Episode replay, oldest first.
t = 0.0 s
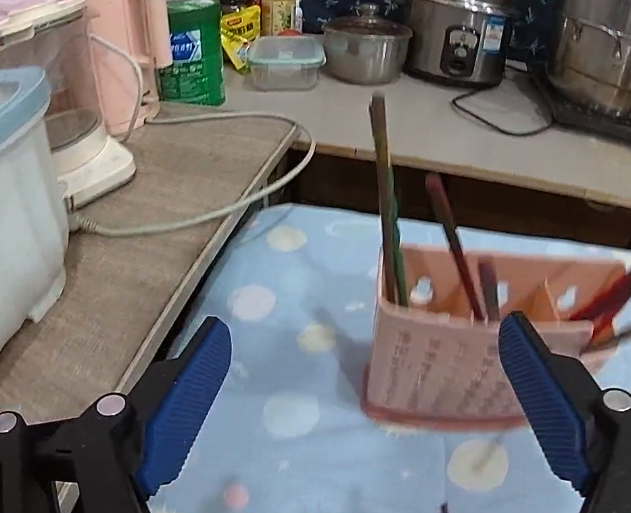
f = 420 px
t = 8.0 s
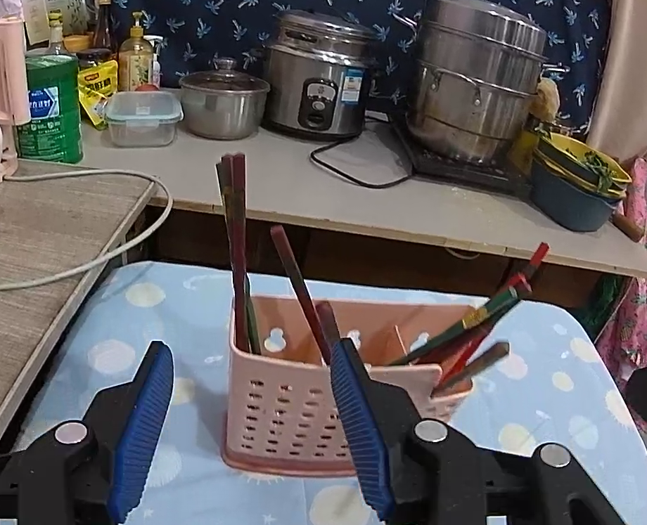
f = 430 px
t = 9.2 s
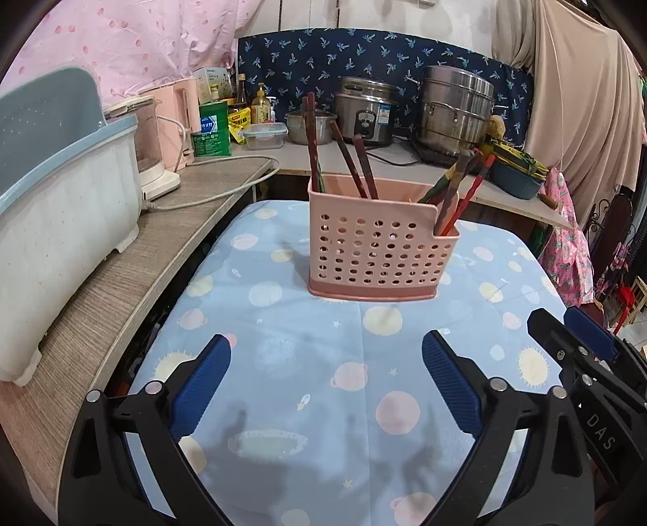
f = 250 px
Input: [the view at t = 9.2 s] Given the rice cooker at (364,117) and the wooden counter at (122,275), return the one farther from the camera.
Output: It would be the rice cooker.
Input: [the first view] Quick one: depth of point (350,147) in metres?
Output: I'd estimate 0.590 metres.
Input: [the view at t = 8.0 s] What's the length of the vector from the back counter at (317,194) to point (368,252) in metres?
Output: They're about 0.152 metres apart.
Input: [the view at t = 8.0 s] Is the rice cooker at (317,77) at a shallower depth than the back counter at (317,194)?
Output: No.
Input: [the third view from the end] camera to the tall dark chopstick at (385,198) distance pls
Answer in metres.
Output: Around 0.245 metres.
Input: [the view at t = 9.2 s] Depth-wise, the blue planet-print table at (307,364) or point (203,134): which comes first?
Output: The blue planet-print table at (307,364), it seems.
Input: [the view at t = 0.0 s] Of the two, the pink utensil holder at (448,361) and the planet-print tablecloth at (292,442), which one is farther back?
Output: Probably the planet-print tablecloth.
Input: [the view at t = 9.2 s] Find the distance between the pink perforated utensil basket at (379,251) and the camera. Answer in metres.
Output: Estimated at 0.280 metres.
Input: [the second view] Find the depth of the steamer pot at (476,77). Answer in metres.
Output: Close to 0.726 metres.
